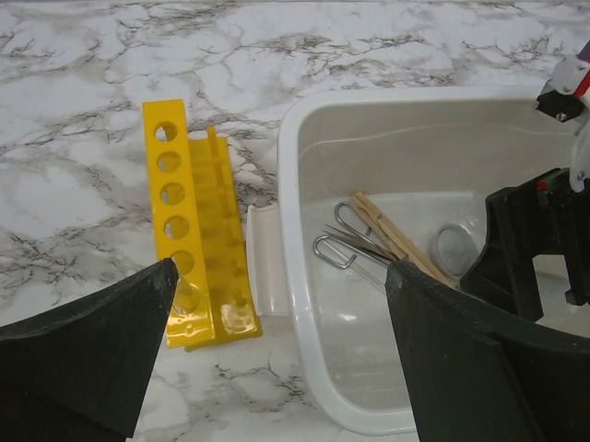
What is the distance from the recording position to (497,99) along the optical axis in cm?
29.1

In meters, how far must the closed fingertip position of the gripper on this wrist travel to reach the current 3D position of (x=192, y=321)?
0.171

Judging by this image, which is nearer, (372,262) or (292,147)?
(292,147)

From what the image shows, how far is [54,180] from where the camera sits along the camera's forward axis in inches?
15.87

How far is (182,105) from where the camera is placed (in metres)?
0.347

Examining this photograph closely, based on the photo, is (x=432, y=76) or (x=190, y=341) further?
(x=432, y=76)

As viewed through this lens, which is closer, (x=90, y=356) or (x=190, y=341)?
(x=90, y=356)

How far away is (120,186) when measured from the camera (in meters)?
0.409

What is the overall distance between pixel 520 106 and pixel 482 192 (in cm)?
17.2

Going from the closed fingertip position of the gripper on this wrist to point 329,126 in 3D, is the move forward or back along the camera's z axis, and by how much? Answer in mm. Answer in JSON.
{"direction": "forward", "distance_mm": 133}

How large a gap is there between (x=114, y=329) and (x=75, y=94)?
1.463 ft

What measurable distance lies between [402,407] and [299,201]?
0.455 feet

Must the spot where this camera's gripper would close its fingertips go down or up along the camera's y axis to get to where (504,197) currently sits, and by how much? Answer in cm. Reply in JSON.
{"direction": "up", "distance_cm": 3.7}

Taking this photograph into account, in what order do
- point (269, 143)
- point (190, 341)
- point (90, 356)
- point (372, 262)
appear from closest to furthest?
point (90, 356), point (190, 341), point (372, 262), point (269, 143)

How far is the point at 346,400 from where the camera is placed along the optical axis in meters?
0.203

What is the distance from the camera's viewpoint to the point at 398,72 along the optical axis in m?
0.507

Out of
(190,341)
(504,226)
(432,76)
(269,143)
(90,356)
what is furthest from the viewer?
(432,76)

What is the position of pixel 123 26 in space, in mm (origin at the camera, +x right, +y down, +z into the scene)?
(-233, -267, 478)

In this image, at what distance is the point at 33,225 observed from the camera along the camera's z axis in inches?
15.18

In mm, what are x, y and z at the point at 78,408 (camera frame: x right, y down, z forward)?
(-52, 44, 85)

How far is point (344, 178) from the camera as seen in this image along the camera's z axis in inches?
15.01

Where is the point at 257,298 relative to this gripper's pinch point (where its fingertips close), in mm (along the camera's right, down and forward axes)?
(-36, 59, 231)

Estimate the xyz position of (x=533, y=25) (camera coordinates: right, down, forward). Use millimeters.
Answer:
(376, -319, 568)

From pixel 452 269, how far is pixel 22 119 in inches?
20.67

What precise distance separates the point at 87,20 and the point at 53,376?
1.806 feet

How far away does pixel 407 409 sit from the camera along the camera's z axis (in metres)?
0.206

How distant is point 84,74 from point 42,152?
0.115 metres
